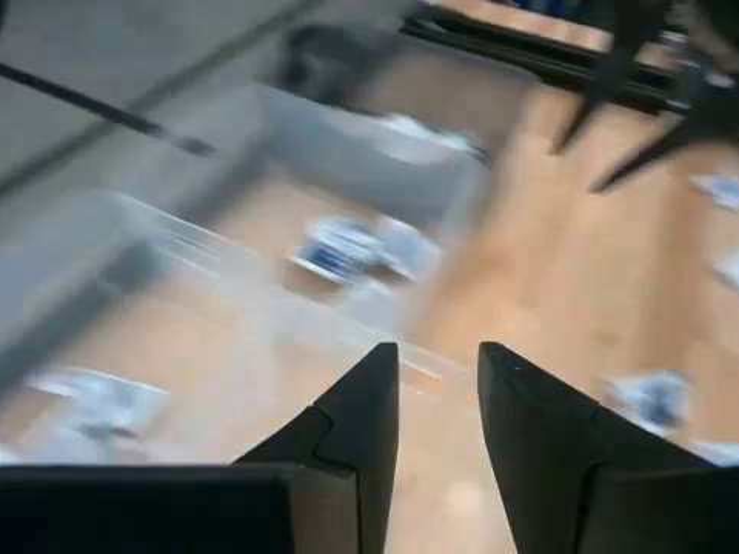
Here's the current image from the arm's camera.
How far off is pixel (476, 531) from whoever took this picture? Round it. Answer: 24 cm
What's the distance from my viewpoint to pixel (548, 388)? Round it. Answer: 8 cm
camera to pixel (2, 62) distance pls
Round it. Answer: 215 cm
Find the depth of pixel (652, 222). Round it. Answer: 40 cm
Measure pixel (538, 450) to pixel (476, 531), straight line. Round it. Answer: 20 cm
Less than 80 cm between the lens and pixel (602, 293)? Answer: yes
